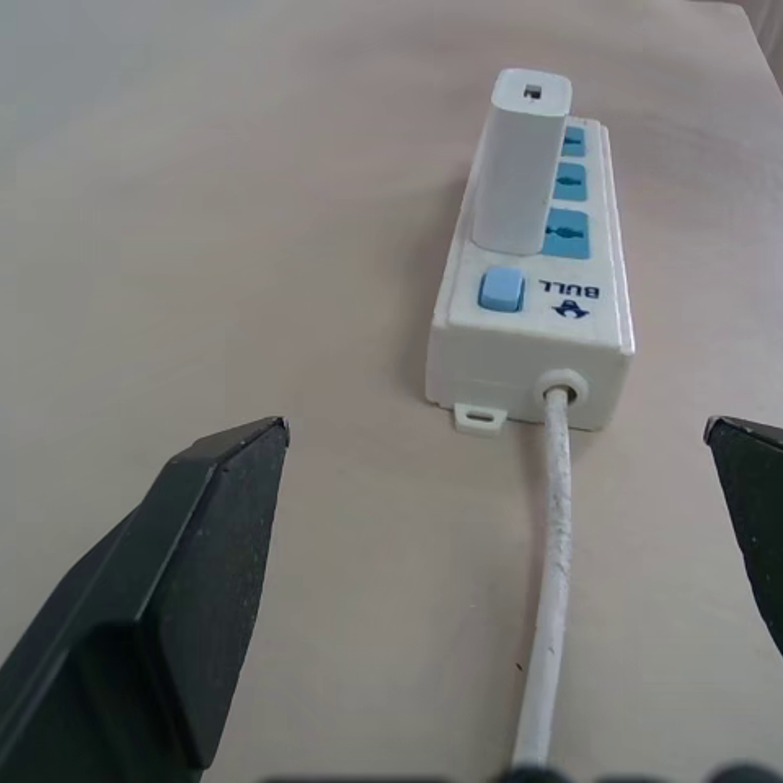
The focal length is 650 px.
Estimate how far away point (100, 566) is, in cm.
6.2
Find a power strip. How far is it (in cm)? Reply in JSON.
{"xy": [540, 318], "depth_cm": 17.8}
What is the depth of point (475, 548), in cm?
16.5
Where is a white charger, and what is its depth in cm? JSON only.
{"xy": [521, 159], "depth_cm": 17.5}
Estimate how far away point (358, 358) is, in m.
0.213
